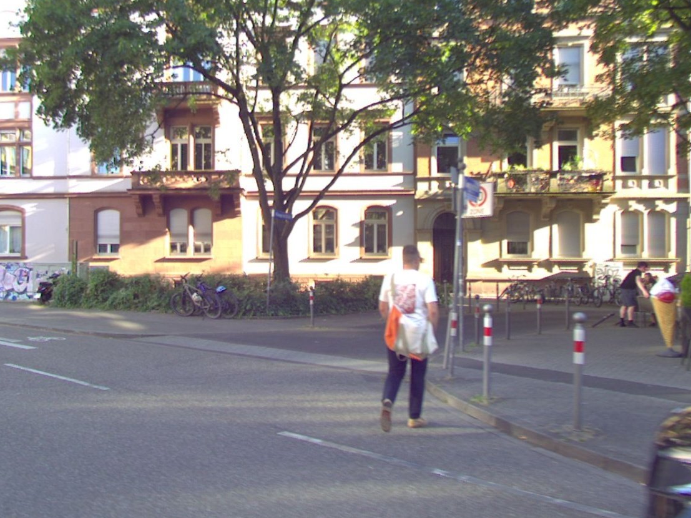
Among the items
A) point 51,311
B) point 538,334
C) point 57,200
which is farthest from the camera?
point 57,200

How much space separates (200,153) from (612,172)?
2040 cm

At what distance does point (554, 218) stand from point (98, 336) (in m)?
21.9

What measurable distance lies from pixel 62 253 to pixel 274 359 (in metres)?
21.2

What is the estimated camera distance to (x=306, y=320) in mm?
17470

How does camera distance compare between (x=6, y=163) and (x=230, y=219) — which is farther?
(x=6, y=163)

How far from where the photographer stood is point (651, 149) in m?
30.0

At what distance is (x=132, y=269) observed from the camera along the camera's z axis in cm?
2841

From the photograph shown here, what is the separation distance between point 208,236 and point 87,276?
825 centimetres

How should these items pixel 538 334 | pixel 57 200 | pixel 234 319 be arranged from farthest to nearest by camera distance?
pixel 57 200 → pixel 234 319 → pixel 538 334

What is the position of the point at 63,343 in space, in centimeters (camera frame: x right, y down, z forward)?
(-605, 177, 1272)

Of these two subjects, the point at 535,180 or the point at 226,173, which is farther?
the point at 535,180

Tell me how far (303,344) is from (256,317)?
14.0 ft

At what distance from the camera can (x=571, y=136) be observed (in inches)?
1278

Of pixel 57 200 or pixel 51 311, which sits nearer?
pixel 51 311

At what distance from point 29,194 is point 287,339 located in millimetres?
21014

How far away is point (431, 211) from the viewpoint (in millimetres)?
29112

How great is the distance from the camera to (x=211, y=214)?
28.6 m

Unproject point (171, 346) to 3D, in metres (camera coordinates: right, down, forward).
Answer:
(-3.66, 1.78, 12.78)

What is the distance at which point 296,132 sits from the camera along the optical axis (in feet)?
76.7

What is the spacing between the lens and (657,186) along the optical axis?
29740 mm

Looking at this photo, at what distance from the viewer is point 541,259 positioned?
29.3m

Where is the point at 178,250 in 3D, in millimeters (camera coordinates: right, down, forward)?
(-7927, -392, 28786)
